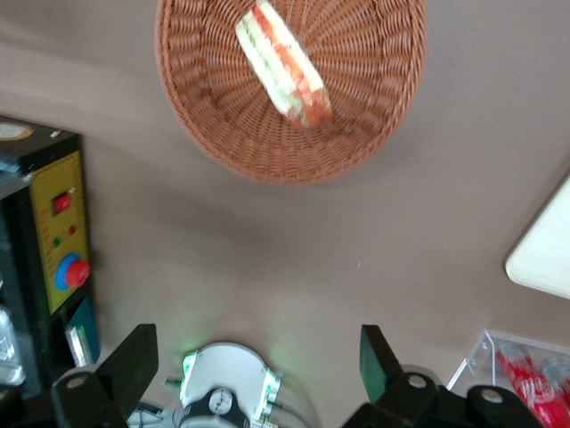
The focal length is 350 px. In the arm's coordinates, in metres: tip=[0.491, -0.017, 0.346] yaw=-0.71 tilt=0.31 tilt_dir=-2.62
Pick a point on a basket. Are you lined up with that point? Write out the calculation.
Basket: pixel (266, 152)
Spot straight below the gripper: (302, 147)
Error right in the picture ≈ -0.048 m
Error up in the picture ≈ -0.006 m
Picture right, in the arm's axes = (cos(yaw), sin(yaw)) = (cos(-0.71), sin(-0.71)) = (0.758, -0.652)
Picture up, in the arm's axes = (-sin(yaw), cos(yaw)) = (0.652, 0.758)
Move = error right * picture right + error up * picture up = -0.048 * (0.758, -0.652) + (-0.006) * (0.652, 0.758) = (-0.040, 0.027) m
Goal = tip + move = (0.491, -0.017) + (-0.040, 0.027) = (0.451, 0.010) m
Distance to move = sqrt((-0.040)^2 + 0.027^2) = 0.048 m
Lined up (within 0.02 m)? 0.048 >= 0.02, so no
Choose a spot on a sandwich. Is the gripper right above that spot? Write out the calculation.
Sandwich: pixel (280, 62)
Spot straight below the gripper: (302, 147)
Error right in the picture ≈ -0.018 m
Error up in the picture ≈ 0.107 m
Picture right, in the arm's axes = (cos(yaw), sin(yaw)) = (cos(-0.71), sin(-0.71)) = (0.758, -0.652)
Picture up, in the arm's axes = (-sin(yaw), cos(yaw)) = (0.652, 0.758)
Move = error right * picture right + error up * picture up = -0.018 * (0.758, -0.652) + 0.107 * (0.652, 0.758) = (0.056, 0.093) m
Goal = tip + move = (0.491, -0.017) + (0.056, 0.093) = (0.547, 0.076) m
Distance to move = sqrt(0.056^2 + 0.093^2) = 0.109 m
Lined up (within 0.02 m)? 0.109 >= 0.02, so no
